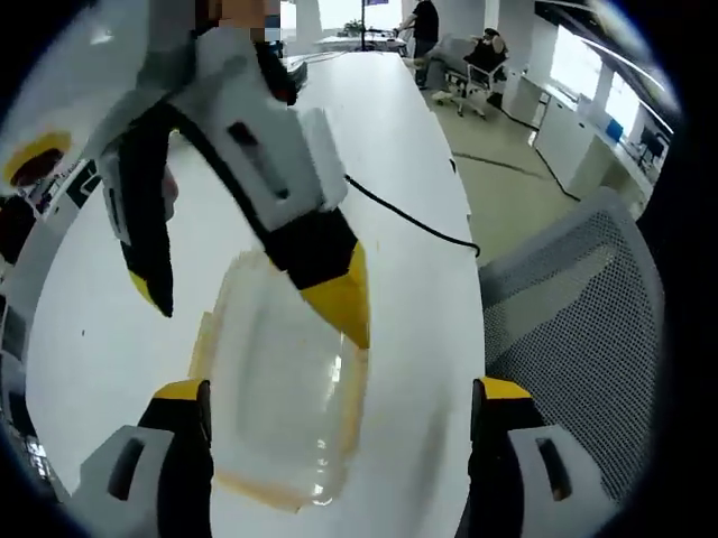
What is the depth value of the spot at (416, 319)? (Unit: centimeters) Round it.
Approximately 22cm.

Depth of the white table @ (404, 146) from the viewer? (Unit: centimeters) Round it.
Approximately 36cm.

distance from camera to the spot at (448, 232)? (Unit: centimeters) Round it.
Estimated at 27cm.

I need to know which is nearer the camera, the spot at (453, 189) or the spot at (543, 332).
The spot at (543, 332), by the look of it.

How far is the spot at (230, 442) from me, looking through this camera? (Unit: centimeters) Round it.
It's about 16cm away.

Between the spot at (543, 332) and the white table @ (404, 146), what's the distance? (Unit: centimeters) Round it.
Best guess: 35cm.

